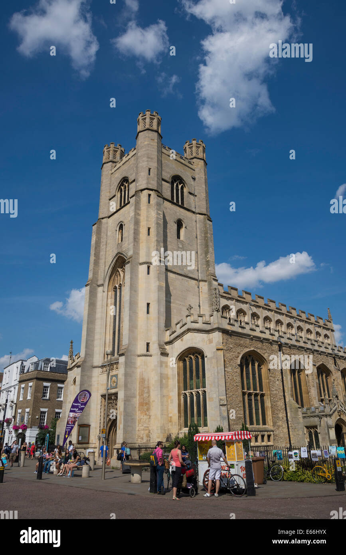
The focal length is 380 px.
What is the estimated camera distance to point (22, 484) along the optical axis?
1547 centimetres

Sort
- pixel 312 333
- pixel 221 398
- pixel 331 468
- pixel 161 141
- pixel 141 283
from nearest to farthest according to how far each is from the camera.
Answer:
pixel 331 468
pixel 221 398
pixel 141 283
pixel 161 141
pixel 312 333

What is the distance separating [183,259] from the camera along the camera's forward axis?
1309 inches

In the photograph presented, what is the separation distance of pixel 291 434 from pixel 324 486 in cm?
1133

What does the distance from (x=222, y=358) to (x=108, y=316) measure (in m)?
13.1

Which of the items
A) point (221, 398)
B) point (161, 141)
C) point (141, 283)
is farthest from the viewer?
point (161, 141)

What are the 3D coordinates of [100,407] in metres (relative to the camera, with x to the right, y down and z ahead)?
(-5.50, 9.89, 29.06)

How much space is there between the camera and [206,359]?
23516mm

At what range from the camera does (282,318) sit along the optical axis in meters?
39.5

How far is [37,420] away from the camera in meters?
44.9

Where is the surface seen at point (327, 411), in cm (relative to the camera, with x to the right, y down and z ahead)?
(979, 851, 2419)

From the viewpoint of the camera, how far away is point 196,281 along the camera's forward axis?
3350cm

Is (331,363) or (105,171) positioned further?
(105,171)

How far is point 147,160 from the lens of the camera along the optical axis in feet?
109

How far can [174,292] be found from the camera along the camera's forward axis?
1219 inches

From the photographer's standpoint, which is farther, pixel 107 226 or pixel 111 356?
pixel 107 226

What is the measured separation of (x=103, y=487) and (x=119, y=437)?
33.9 ft

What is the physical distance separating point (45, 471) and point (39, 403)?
87.9ft

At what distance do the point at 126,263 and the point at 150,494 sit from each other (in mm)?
18736

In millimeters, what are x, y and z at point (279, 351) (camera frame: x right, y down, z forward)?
(7656, 5271, 27312)

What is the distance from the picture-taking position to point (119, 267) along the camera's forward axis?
33625mm

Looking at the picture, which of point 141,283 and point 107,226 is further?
point 107,226

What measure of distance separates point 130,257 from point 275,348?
12.6m
